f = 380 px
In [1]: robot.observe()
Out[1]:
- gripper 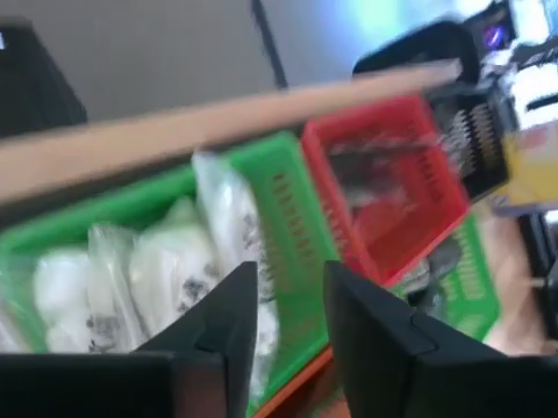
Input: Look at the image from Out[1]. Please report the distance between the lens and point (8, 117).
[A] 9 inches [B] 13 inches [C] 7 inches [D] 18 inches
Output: D
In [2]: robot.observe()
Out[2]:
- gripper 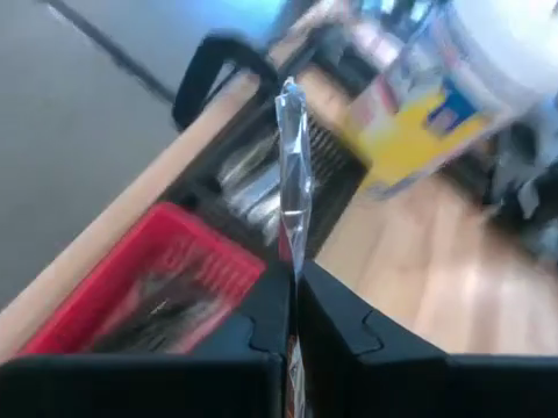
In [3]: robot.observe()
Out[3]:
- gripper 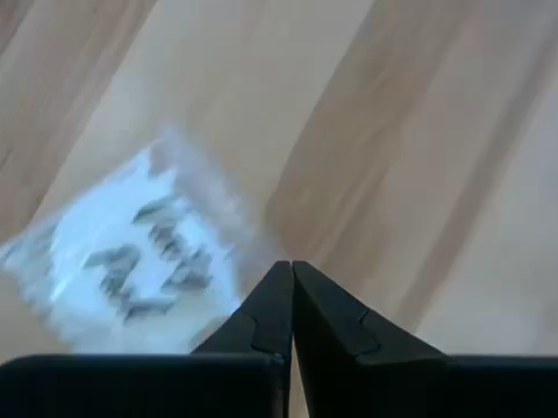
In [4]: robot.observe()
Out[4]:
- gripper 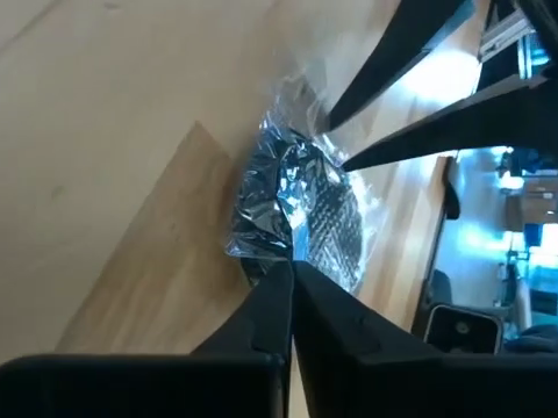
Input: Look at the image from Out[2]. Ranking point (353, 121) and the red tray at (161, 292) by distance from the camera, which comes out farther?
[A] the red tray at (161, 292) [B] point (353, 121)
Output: B
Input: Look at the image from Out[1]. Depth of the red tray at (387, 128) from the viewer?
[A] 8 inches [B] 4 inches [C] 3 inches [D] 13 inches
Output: D
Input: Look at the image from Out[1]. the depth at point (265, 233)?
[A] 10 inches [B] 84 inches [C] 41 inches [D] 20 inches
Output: A
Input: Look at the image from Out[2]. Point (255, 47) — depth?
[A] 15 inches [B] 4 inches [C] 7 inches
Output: A
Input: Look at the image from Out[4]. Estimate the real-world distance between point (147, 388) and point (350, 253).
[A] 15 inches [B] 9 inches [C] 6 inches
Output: C
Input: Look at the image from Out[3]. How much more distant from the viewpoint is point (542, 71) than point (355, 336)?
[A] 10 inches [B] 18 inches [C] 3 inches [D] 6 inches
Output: D
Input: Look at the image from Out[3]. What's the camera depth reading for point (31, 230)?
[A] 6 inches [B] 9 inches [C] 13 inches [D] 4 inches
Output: A
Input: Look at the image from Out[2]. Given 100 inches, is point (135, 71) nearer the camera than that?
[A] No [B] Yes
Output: B
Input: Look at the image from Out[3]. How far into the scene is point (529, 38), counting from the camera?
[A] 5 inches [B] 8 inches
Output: B
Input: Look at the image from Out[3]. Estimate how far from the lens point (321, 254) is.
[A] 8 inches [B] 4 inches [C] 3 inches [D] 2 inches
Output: A
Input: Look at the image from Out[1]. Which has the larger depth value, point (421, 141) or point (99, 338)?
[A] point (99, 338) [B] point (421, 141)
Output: B
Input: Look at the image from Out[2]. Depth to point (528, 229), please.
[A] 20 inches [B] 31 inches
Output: A
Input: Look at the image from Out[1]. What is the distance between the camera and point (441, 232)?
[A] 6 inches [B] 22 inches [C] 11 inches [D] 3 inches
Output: C
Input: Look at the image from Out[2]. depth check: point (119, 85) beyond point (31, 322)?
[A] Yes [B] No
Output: A
